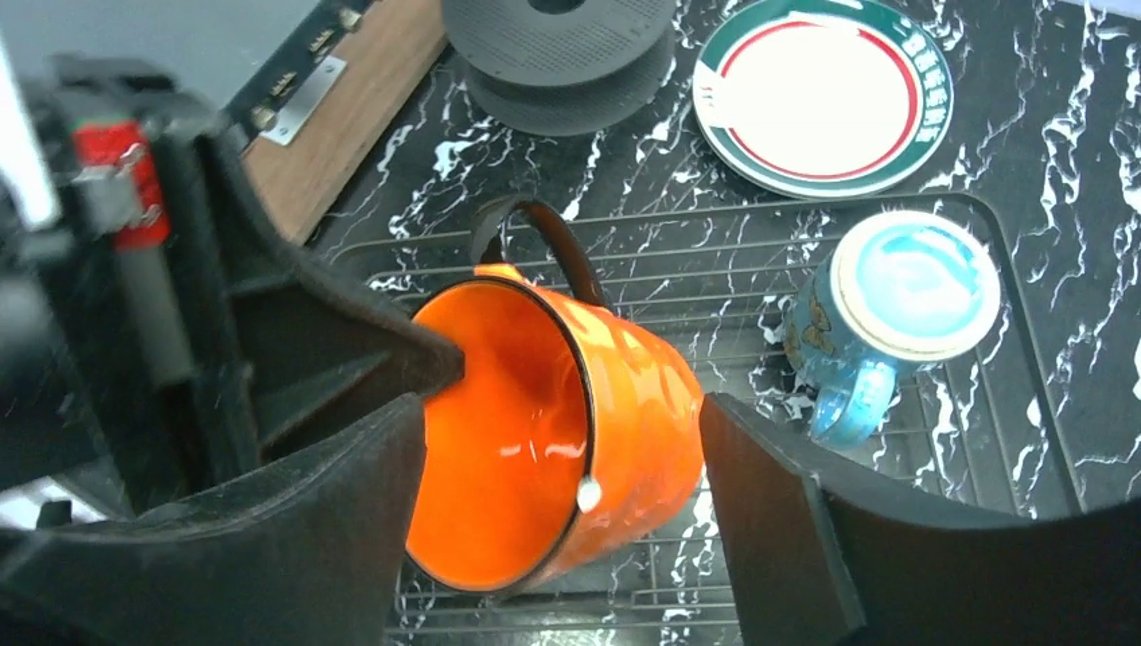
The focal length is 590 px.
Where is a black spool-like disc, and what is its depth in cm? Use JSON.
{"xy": [559, 49], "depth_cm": 45.8}
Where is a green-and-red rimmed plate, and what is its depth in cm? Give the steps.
Position in the image: (822, 94)
Opposite edges: (693, 100), (953, 100)
Size in pixels = 953 - 693 = 260 px
Actual size ~ 20.1 cm
Depth = focal length * actual size / size in pixels = 590 * 20.1 / 260 = 45.6 cm
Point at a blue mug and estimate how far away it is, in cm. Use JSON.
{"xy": [888, 310], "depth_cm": 29.3}
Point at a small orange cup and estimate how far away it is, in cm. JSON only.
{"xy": [565, 417], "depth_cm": 21.3}
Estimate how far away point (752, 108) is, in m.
0.483
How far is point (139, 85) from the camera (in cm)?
11.4
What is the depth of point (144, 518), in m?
0.073
